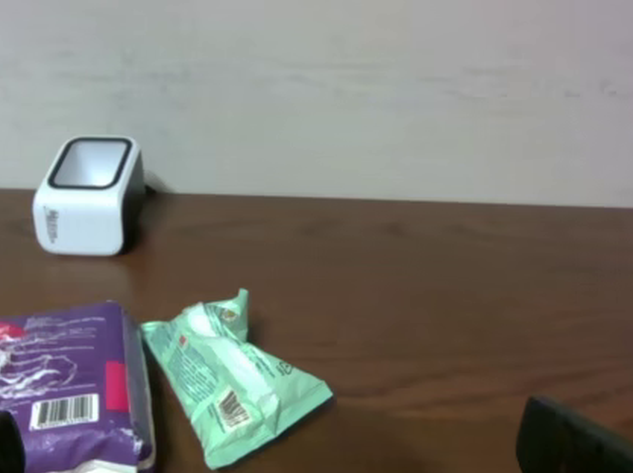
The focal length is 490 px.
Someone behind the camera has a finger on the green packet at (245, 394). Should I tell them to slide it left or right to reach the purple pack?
left
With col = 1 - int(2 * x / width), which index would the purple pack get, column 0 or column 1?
column 1
